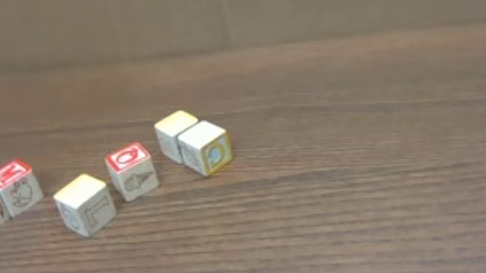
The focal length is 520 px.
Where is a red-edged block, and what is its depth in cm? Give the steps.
Pixel: (130, 167)
Edge pixels: (122, 149), (144, 194)
Span in pixels = √((144 − 122)² + (194 − 149)²) = 50 px
Actual span ≈ 4.1 cm
Depth = focal length × actual span / span in pixels = 520 × 4.1 / 50 = 42.6 cm
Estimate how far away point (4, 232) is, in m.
0.42
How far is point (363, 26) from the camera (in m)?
0.62
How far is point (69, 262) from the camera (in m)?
0.37
